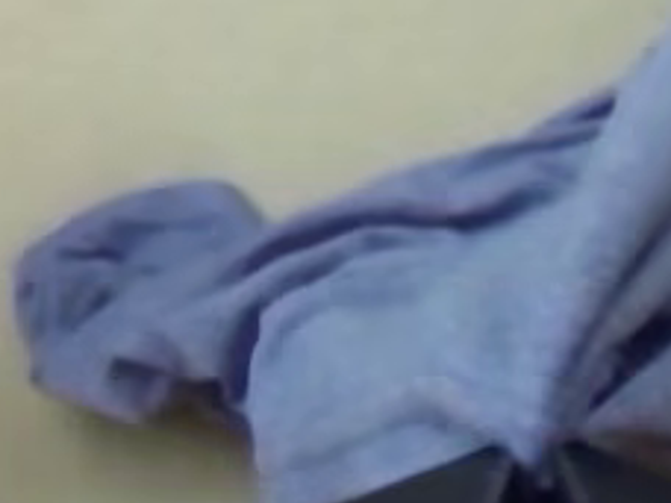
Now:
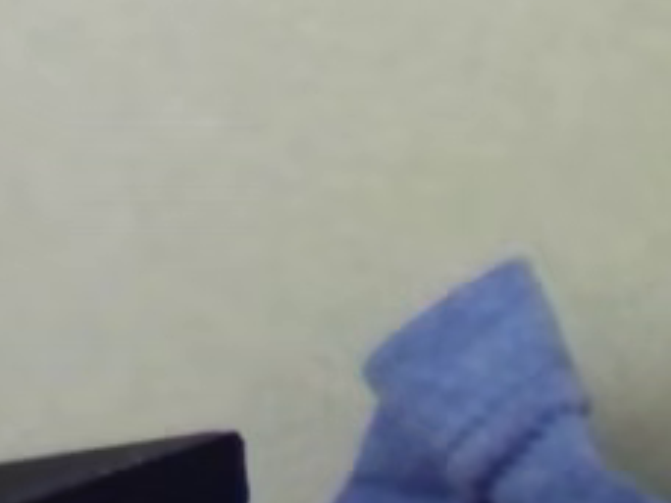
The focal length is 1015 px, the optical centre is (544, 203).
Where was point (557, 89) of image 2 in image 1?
[553, 99]
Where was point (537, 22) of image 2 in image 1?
[537, 75]
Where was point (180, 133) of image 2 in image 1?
[395, 160]
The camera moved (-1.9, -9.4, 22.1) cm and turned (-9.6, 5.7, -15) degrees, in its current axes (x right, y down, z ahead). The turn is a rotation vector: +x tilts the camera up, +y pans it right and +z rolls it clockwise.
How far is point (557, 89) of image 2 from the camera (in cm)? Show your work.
Match in image 1: (553, 99)
Lens distortion: small
Corrected for the turn = (553, 99) rotated by (9.6, -5.7, 15) degrees = (502, -83)
Disparity in y = -83 − 89 = -172 px
Pixels from centre = -83 − 203 = -286 px
Depth = (focal length × move down − pixels from centre × move ahead) / disparity = (1015 × (-9.4) − (-286) × 22.1) / (-172) = (-9541 − (-6320.6)) / (-172) = -3220.4 / (-172) = 18.7 cm
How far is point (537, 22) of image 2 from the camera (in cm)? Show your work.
Match in image 1: (537, 75)
Lens distortion: small
Corrected for the turn = (537, 75) rotated by (9.6, -5.7, 15) degrees = (492, -113)
Disparity in y = -113 − 22 = -135 px
Pixels from centre = -113 − 203 = -316 px
Depth = (focal length × move down − pixels from centre × move ahead) / disparity = (1015 × (-9.4) − (-316) × 22.1) / (-135) = (-9541 − (-6983.6)) / (-135) = -2557.4 / (-135) = 18.9 cm
